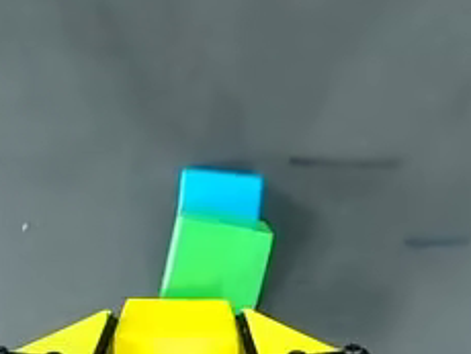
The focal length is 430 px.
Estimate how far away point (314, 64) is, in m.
0.183
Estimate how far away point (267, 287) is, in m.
0.184
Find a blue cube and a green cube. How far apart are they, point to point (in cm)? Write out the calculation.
Blue cube: pixel (220, 193), depth ≈ 15.5 cm
Green cube: pixel (220, 258), depth ≈ 12.7 cm
Offset in the image plane ≈ 1.8 cm
Depth offset = 15.5 - 12.7 = 2.8 cm
Distance = √(offset in the image plane² + depth offset²) = √(1.8² + 2.8²) = 3.3 cm
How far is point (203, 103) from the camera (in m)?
0.187
